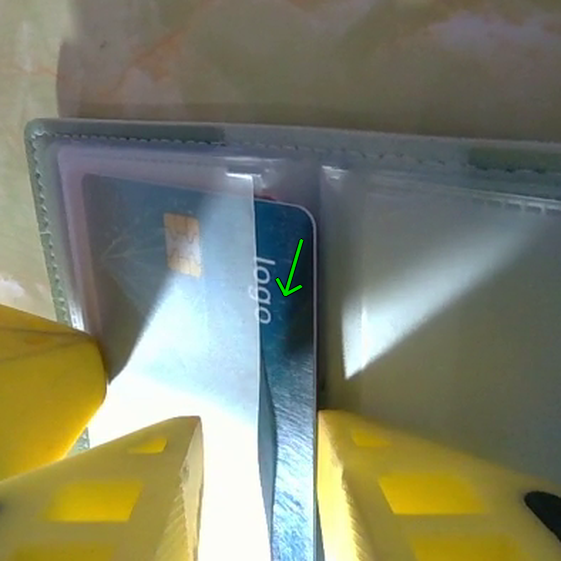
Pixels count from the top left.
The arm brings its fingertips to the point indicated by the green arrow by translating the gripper 0 inches right, 1 inch up and 0 inches forward.
